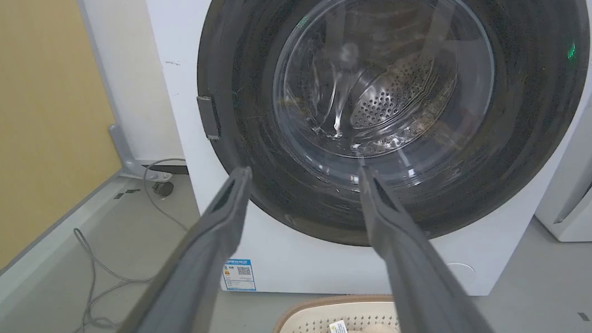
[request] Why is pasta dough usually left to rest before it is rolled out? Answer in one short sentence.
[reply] Resting relaxes the gluten, which makes the dough easier to roll.
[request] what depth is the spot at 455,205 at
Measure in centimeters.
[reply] 40.7 centimetres
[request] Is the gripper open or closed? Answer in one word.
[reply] Open
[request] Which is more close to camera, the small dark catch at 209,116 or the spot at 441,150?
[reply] the small dark catch at 209,116
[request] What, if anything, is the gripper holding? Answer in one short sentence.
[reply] The gripper isn't holding anything.
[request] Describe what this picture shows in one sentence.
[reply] Two gripper fingers reach toward a white front-loading washing machine with a round, dark-rimmed door, with a light-coloured basket partly visible on the grey floor below.
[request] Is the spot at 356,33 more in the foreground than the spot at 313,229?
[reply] yes
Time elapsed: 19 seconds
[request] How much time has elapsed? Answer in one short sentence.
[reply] 19 seconds have elapsed.
